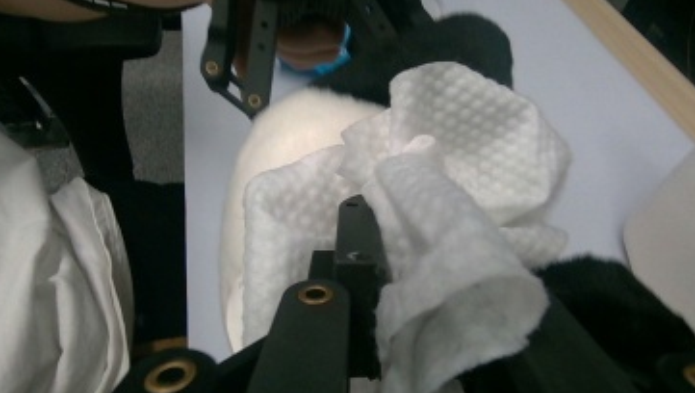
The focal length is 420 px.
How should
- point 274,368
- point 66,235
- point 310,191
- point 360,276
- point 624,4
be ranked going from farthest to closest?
point 624,4 → point 66,235 → point 310,191 → point 360,276 → point 274,368

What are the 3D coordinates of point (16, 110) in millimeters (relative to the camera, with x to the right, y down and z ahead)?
(-1025, -265, 1298)

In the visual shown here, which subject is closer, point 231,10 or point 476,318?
point 476,318

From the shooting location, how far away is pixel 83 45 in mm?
431

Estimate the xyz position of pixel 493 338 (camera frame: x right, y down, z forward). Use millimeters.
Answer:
(21, 21, 61)

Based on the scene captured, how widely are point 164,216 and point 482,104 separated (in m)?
0.433

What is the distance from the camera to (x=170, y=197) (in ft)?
1.608

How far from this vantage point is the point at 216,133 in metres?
0.418

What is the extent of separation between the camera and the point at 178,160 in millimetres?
1282

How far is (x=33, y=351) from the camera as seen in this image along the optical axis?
304mm

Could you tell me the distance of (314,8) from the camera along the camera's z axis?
0.196 meters

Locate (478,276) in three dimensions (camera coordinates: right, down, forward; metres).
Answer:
(0.021, 0.013, 0.066)

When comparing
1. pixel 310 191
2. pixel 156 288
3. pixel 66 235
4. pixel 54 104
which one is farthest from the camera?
pixel 54 104

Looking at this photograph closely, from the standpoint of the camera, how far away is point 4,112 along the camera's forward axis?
130.5cm

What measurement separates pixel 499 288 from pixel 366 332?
0.028 metres

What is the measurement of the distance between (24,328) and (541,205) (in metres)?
0.359

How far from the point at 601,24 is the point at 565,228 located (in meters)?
0.377

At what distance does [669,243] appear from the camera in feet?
0.958

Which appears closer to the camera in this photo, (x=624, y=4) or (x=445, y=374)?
(x=445, y=374)

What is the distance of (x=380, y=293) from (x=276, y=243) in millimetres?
30

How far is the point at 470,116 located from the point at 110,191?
452mm

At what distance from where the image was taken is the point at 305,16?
21.7cm

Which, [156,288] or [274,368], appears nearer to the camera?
[274,368]
